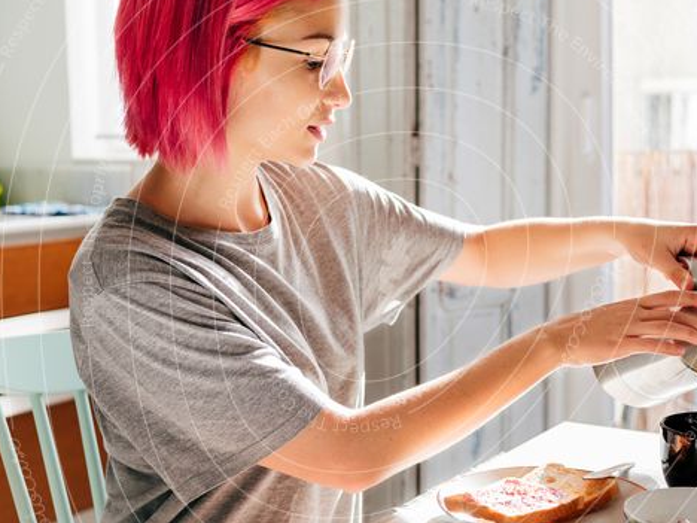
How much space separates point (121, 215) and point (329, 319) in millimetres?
277

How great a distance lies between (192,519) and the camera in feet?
3.08

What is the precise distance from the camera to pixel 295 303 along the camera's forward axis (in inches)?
41.5

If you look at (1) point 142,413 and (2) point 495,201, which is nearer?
(1) point 142,413

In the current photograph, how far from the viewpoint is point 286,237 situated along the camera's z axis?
109 cm

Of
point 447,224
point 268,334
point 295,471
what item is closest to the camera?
point 295,471

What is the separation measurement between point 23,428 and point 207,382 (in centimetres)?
147

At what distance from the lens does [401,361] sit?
6.78 ft

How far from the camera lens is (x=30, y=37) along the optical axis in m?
2.59

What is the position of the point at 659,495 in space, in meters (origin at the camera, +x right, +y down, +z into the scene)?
(0.23, 0.17, 0.77)

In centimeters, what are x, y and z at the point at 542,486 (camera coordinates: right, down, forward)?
(15, 18, 84)

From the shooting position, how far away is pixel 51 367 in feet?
3.57

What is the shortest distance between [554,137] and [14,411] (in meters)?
1.18

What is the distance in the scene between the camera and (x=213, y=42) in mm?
954

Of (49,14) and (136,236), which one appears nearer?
(136,236)

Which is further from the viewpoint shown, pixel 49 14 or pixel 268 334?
pixel 49 14

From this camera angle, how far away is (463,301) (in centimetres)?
202

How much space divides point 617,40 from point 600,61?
0.14ft

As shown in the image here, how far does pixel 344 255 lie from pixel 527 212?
0.86m

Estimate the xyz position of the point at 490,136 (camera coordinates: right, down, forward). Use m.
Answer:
(0.26, -0.23, 1.97)

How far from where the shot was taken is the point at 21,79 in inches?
104

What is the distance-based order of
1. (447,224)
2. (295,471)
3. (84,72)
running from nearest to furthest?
(295,471) < (447,224) < (84,72)

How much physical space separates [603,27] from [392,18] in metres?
0.39
